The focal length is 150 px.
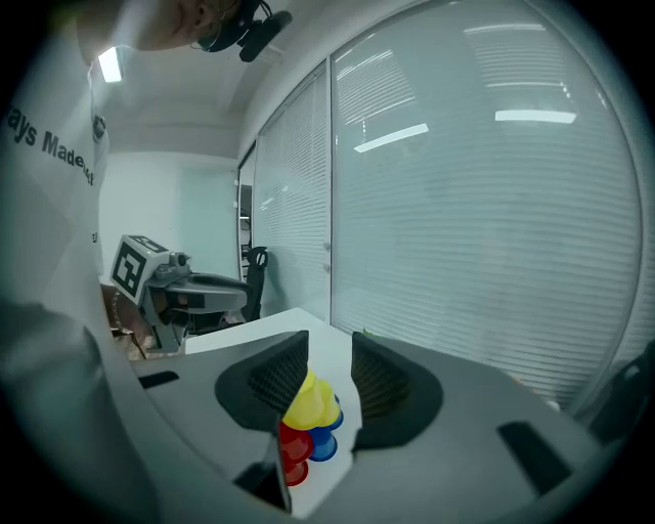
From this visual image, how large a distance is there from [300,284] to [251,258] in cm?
49.1

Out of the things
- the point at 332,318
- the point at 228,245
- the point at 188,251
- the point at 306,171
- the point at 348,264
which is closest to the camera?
the point at 348,264

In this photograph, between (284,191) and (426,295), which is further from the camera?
(284,191)

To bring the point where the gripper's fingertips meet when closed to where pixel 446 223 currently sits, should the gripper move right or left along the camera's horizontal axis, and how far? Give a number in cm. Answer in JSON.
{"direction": "right", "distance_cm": 32.1}

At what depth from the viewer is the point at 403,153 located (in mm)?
402

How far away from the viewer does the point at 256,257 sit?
1041 mm

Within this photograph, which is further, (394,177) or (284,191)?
(284,191)

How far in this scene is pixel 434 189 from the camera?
1.178ft

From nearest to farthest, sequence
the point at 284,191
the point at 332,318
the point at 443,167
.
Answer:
the point at 443,167, the point at 332,318, the point at 284,191

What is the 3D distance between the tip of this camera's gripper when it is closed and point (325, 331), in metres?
0.59

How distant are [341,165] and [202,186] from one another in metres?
2.21

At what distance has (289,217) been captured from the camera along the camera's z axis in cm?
92.4

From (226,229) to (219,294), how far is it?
2.32 m

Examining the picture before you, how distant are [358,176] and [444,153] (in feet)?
0.99

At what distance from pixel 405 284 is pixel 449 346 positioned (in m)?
0.23

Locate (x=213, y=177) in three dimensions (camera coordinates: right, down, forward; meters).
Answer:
(-1.645, -1.188, 1.777)

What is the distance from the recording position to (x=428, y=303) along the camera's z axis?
401 millimetres

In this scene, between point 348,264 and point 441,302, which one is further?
point 348,264

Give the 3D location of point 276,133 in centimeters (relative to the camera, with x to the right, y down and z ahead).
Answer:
(-40.8, -100.9, 100.3)

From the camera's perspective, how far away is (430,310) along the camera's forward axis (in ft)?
1.30

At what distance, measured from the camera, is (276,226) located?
1051 millimetres

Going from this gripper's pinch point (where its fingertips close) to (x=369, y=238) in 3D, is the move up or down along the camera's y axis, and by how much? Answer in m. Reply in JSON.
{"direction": "up", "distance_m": 0.129}

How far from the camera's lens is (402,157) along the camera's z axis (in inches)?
16.06

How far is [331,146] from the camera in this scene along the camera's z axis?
616 millimetres

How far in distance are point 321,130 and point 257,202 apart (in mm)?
910

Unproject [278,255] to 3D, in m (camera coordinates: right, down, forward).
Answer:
(-0.346, -0.035, 1.061)

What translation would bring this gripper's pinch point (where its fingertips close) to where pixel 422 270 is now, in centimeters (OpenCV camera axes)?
(28.0, -2.3, 30.5)
